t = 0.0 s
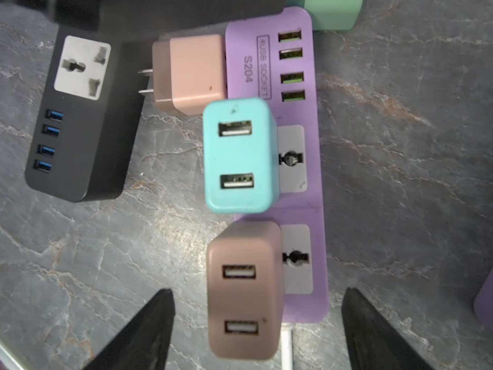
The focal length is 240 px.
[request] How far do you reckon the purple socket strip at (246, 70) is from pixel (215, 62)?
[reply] From the purple socket strip at (246, 70) to pixel (215, 62) it is 2.2 centimetres.
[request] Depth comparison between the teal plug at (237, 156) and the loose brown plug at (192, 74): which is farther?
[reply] Depth comparison of the teal plug at (237, 156) and the loose brown plug at (192, 74): the farther is the loose brown plug.
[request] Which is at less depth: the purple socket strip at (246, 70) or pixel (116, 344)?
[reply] Of the purple socket strip at (246, 70) and pixel (116, 344), the one in front from the camera's view is pixel (116, 344).
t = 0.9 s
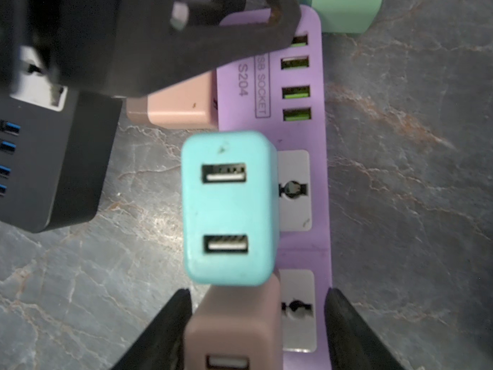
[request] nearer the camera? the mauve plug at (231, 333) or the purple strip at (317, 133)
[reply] Measured from the camera, the closer of the mauve plug at (231, 333) and the purple strip at (317, 133) is the mauve plug.
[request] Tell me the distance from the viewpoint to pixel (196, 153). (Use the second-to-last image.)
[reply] The scene depth at pixel (196, 153) is 17.1 centimetres.
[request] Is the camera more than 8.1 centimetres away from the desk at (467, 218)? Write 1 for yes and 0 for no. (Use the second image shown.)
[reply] 1
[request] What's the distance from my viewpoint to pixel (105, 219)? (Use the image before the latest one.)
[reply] The camera is separated from pixel (105, 219) by 18.7 centimetres.
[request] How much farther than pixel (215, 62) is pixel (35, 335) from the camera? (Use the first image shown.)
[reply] The extra depth of pixel (35, 335) over pixel (215, 62) is 6.3 centimetres.
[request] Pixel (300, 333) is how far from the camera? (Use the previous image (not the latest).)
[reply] In camera coordinates, pixel (300, 333) has a depth of 16.2 centimetres.
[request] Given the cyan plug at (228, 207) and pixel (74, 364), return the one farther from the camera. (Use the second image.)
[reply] When the cyan plug at (228, 207) and pixel (74, 364) are compared by camera distance, the farther is pixel (74, 364).
